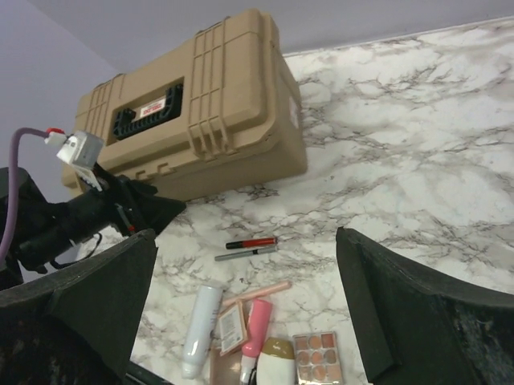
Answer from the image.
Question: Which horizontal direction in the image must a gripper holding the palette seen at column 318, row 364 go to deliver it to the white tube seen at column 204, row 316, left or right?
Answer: Left.

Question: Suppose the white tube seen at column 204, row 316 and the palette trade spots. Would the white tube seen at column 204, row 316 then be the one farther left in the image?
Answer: No.

